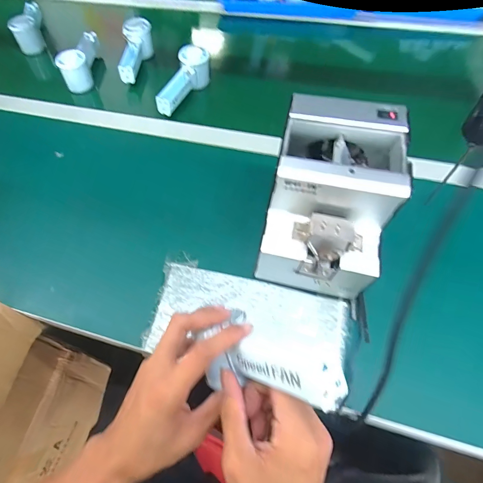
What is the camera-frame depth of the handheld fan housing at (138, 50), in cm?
64.0
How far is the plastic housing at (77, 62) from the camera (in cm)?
64.4
